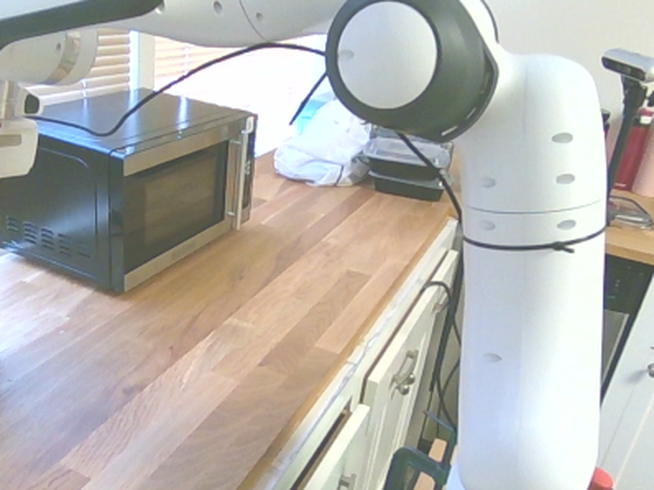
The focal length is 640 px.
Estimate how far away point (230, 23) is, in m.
0.520
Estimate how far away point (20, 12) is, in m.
0.520
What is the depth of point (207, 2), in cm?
50.7
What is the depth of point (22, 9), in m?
0.519
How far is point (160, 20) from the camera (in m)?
0.515
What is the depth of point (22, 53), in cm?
58.5
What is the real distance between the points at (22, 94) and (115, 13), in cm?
27.5
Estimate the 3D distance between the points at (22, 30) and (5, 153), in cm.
27.0
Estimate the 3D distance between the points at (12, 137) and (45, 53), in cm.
19.5
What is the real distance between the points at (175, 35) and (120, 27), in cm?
4.4
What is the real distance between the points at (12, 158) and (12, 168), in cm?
1.3
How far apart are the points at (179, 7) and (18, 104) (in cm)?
30.7
